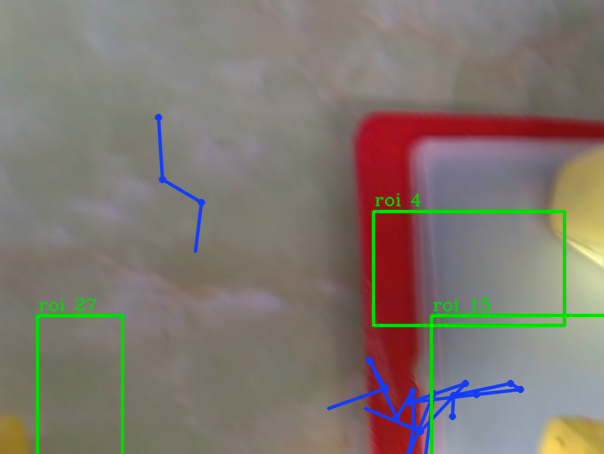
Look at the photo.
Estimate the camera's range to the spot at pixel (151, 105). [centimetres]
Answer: ~10.9 centimeters.
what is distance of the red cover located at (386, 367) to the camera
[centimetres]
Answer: ~11.1 centimeters.
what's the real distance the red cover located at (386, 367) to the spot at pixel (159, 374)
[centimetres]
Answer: ~4.7 centimeters.
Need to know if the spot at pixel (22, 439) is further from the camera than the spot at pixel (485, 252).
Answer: No.
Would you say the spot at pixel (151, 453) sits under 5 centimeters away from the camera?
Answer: No.
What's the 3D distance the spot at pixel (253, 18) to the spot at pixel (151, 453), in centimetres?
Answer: ~9.4 centimeters.
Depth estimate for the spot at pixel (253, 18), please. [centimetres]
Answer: ~11.6 centimeters.
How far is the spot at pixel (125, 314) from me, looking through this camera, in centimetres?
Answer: ~10.5 centimeters.
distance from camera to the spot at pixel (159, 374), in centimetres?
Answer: ~10.6 centimeters.
